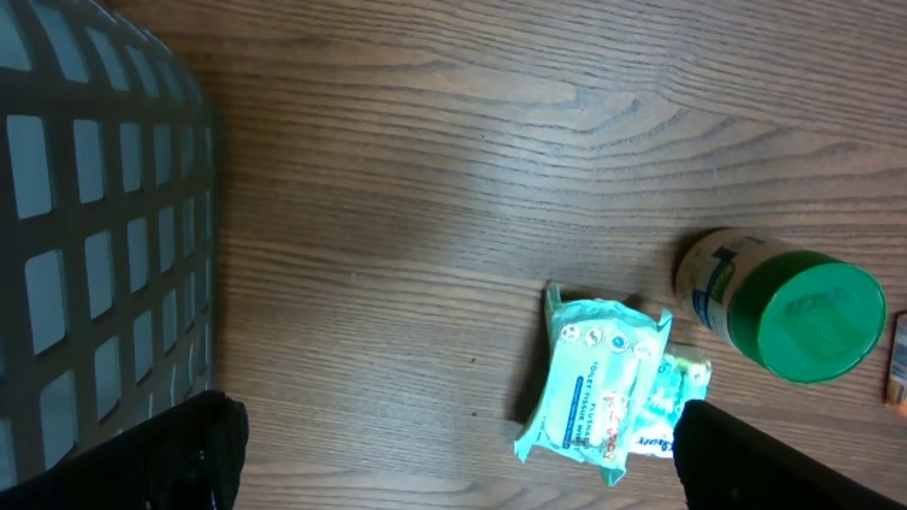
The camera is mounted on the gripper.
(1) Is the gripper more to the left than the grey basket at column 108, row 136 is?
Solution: No
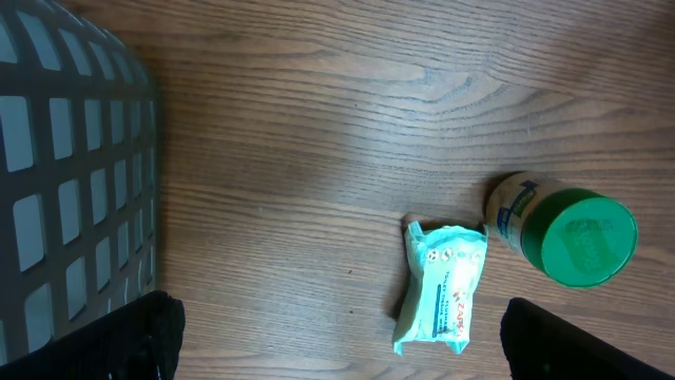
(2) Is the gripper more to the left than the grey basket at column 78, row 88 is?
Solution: No
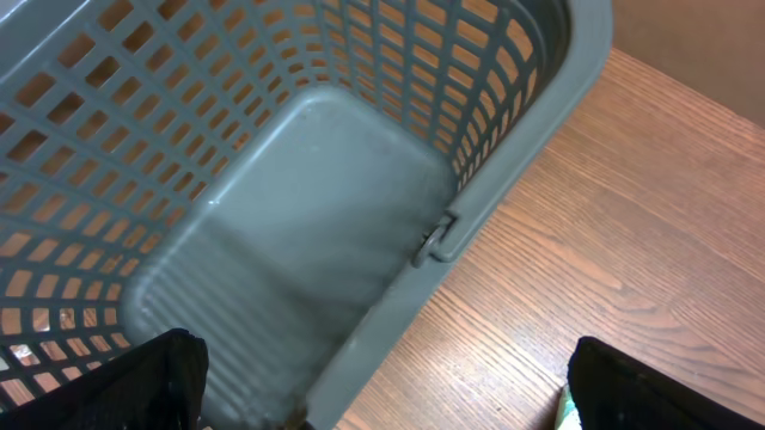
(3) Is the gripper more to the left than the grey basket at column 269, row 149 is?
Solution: No
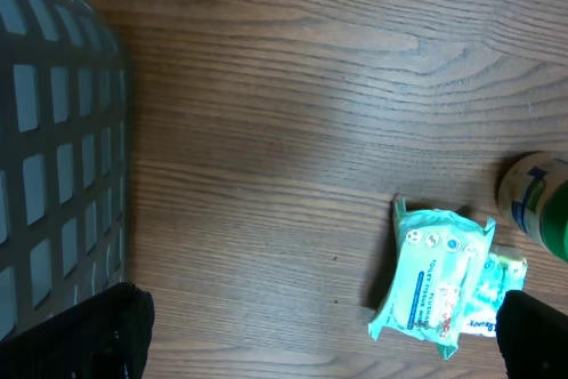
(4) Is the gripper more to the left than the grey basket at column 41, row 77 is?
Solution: No
